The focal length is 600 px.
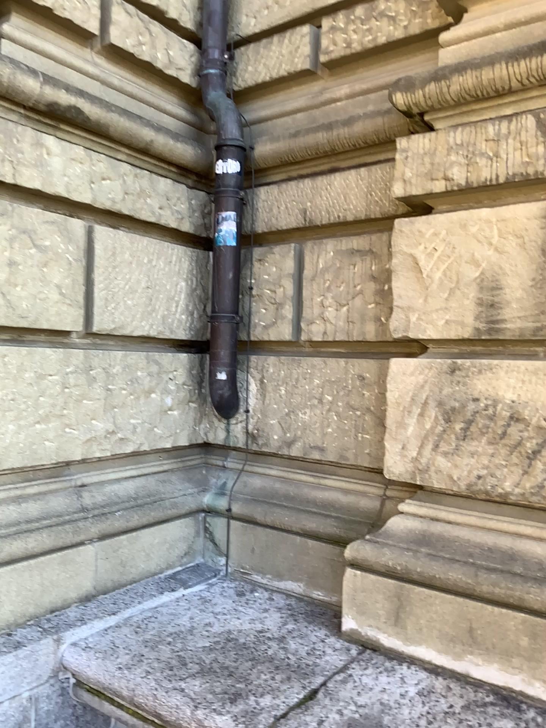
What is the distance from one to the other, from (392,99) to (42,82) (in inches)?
51.7

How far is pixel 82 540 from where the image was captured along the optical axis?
2279 mm

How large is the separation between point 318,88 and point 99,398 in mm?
1721

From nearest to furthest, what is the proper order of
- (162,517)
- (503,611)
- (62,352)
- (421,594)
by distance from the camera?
(503,611)
(421,594)
(62,352)
(162,517)

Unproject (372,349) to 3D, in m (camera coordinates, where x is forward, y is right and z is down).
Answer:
(2.46, 0.41, -0.03)

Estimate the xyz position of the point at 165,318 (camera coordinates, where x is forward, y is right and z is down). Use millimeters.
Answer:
(2746, -488, -171)

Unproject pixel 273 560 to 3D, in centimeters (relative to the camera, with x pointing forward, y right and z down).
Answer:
(260, 0, 88)

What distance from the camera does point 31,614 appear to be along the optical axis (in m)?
2.12

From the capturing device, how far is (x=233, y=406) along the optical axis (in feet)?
9.44

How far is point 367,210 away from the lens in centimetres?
250

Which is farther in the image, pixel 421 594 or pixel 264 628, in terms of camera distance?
pixel 264 628

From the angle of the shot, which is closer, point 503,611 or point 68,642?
point 503,611

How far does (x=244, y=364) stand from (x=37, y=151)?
125 centimetres

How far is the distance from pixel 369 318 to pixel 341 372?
27cm

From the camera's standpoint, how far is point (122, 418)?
254 cm

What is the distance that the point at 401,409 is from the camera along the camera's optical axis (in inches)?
84.5

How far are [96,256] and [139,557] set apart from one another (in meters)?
1.25

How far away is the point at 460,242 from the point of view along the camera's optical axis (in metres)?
2.07

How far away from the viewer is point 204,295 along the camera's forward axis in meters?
2.96

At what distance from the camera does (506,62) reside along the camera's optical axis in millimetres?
1957

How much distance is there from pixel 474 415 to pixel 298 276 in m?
1.04

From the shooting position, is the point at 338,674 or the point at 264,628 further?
the point at 264,628

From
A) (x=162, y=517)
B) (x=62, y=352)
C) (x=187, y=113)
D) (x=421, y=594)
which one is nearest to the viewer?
(x=421, y=594)
